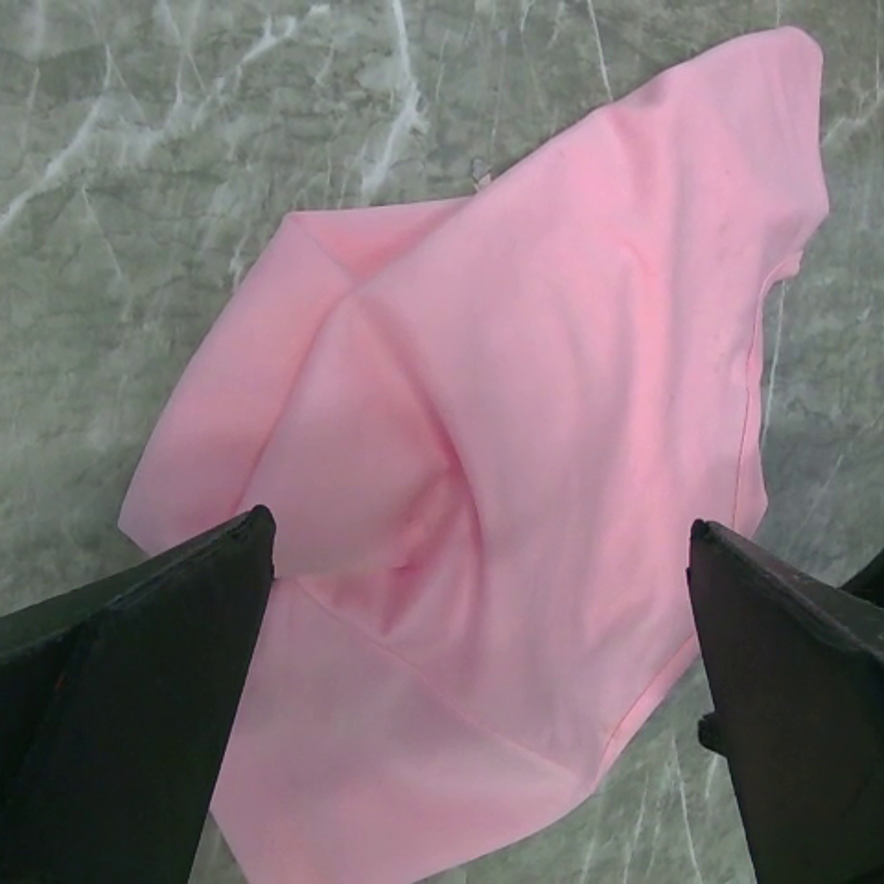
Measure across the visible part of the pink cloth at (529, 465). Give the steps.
True span ≈ 25.0 cm
Edges: (427, 203), (634, 731)
Apparent span = √((634 − 427)² + (731 − 203)²) = 567 px
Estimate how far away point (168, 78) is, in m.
0.228
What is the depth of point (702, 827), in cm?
37.7
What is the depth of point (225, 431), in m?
0.229
